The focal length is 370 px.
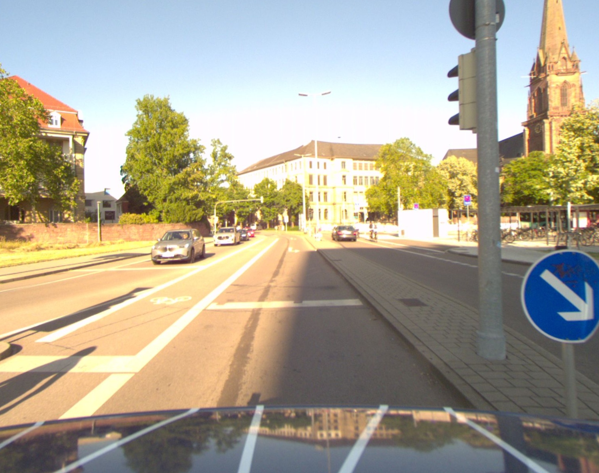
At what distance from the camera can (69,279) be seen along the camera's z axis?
42.5 ft

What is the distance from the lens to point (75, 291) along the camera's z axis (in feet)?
33.7

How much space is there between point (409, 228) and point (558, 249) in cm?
1622

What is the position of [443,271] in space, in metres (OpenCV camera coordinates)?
(4.61, 1.13, 12.67)

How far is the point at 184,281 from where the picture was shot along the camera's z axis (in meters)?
11.4

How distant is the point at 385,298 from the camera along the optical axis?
7551 millimetres

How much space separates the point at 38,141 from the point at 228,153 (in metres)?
27.9

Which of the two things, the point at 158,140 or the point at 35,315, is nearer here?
the point at 35,315

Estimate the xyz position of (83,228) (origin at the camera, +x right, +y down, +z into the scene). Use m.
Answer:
(-24.02, -0.79, 37.92)

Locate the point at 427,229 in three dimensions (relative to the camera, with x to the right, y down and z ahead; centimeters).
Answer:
(1221, -73, 3731)

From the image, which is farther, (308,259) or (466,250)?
(466,250)

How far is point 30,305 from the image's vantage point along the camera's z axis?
27.3ft

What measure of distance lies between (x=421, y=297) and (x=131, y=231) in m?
41.4

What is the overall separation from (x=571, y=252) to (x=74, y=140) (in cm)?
5448

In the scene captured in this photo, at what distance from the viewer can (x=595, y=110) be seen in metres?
61.0

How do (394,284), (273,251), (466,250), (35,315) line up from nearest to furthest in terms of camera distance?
(35,315), (394,284), (466,250), (273,251)

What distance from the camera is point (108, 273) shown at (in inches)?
548

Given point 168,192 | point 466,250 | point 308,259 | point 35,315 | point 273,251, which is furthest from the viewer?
point 168,192

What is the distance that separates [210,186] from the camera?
56.7 metres

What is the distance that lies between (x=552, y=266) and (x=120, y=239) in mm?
34450

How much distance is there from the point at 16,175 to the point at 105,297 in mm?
30812

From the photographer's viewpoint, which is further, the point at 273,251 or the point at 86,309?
the point at 273,251

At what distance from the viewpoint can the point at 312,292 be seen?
9.05m
